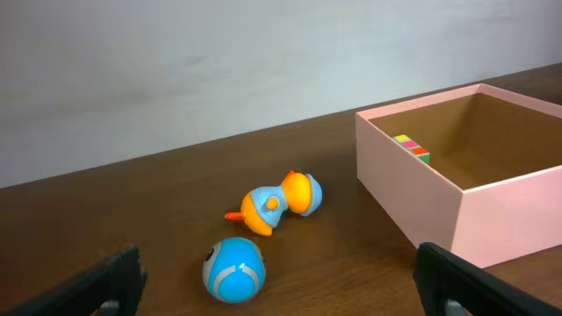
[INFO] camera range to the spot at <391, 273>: 27.8 centimetres
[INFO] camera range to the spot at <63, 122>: 54.8 centimetres
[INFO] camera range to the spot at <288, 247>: 32.9 centimetres
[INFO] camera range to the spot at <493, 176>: 36.7 centimetres
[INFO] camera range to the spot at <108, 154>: 59.6 centimetres
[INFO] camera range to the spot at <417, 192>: 27.1 centimetres
